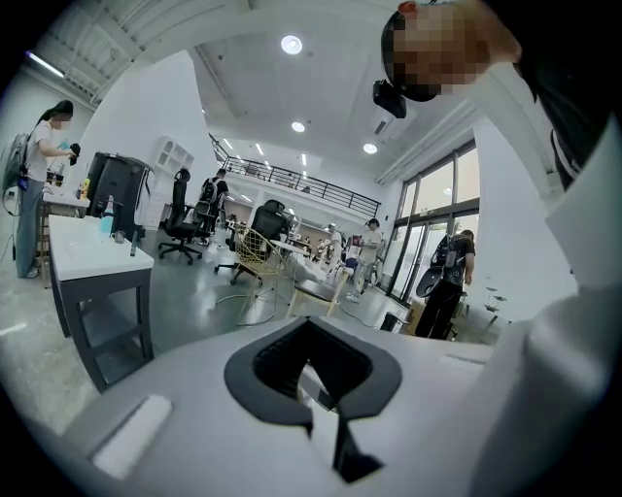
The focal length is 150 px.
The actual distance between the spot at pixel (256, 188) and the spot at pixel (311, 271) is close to 4.85 m.
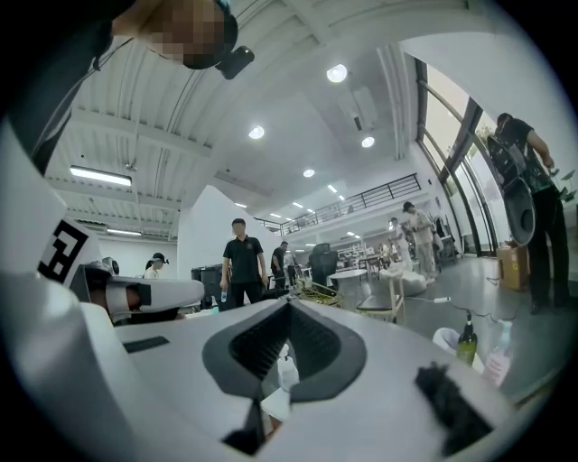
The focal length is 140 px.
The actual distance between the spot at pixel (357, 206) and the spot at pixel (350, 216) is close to 0.69 m.
